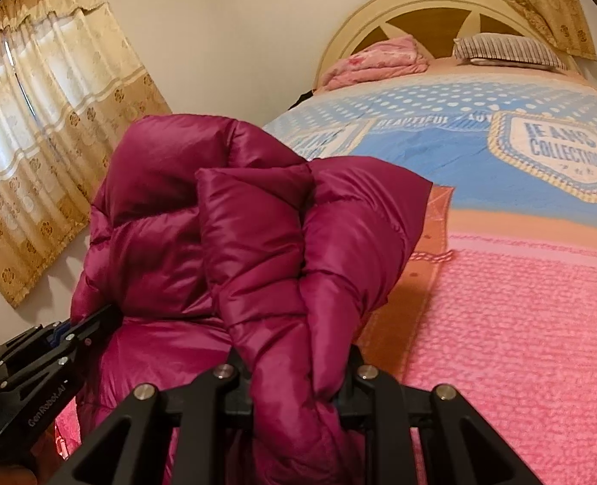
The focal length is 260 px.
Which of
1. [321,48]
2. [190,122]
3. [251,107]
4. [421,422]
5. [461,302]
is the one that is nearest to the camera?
[421,422]

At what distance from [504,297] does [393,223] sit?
0.141 meters

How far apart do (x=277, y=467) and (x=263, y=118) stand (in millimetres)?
2313

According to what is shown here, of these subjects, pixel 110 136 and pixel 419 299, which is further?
pixel 110 136

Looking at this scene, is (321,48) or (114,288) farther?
(321,48)

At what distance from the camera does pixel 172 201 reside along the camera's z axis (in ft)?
0.431

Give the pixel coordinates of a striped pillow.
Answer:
[510,51]

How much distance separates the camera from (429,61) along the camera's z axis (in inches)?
44.78

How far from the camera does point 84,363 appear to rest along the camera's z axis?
0.103m

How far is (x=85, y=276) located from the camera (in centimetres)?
14.3

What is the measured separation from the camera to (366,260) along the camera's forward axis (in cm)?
10.5

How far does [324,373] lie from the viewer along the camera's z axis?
74 millimetres

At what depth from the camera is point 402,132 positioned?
462 mm

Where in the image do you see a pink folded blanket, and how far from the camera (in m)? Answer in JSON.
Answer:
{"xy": [377, 64], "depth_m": 1.044}

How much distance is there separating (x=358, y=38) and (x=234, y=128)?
1.792m

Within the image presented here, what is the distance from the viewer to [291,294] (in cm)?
9.1

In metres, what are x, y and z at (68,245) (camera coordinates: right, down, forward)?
(-1.249, -0.007, 1.030)

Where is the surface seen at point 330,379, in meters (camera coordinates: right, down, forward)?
(0.010, 0.042, 0.073)

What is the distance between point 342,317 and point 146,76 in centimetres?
178.8
